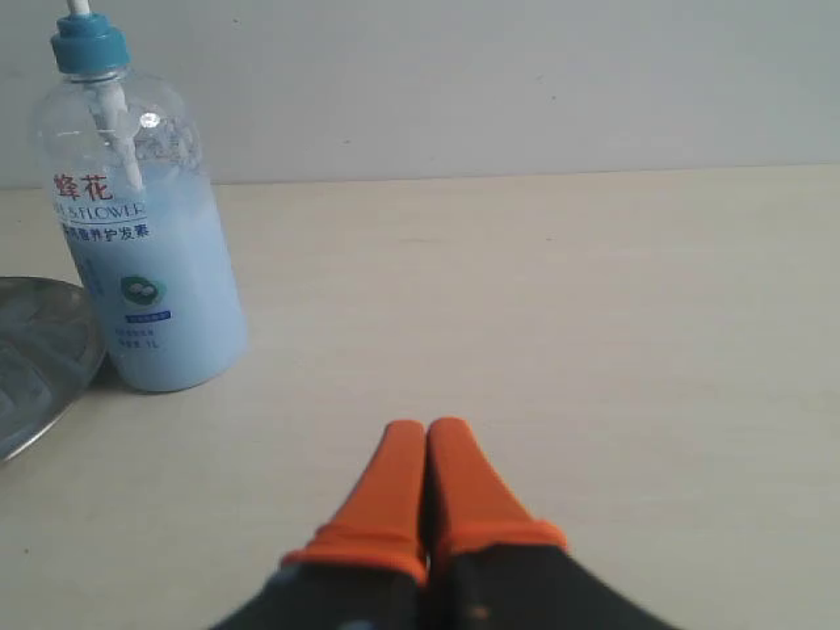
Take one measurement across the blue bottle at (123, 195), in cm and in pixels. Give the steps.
True span ≈ 8.2 cm
Edges: (58, 219), (204, 167)
Span in the image = √((204 - 58)² + (219 - 167)²) = 155 px
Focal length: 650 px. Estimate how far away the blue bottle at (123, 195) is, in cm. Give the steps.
Depth = focal length × true span / span in the image = 650 × 8.2 / 155 = 34.4 cm
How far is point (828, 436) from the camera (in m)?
0.364
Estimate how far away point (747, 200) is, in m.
0.615
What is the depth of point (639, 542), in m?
0.312
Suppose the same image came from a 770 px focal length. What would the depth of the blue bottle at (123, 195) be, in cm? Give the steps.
Depth = focal length × true span / span in the image = 770 × 8.2 / 155 = 40.7 cm
